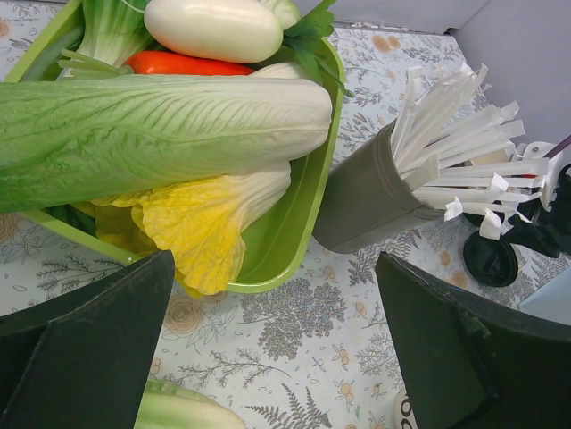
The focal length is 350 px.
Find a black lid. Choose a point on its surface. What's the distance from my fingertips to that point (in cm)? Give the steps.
Where the fingertips would meet: pixel (275, 260), depth ≈ 14.9 cm
Black lid: pixel (491, 259), depth ≈ 53.1 cm
Forward = object depth - fingertip depth = 53.1 - 14.9 = 38.2 cm
Right of the fingertips ≈ 32.7 cm
Down from the fingertips ≈ 4.6 cm
Total distance = √(forward² + right² + down²) = √(38.2² + 32.7² + 4.6²) = 50.5 cm
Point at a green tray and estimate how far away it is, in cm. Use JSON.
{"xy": [277, 239], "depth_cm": 37.6}
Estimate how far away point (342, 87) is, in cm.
38.9
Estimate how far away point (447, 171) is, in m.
0.35
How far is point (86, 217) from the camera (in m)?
0.30
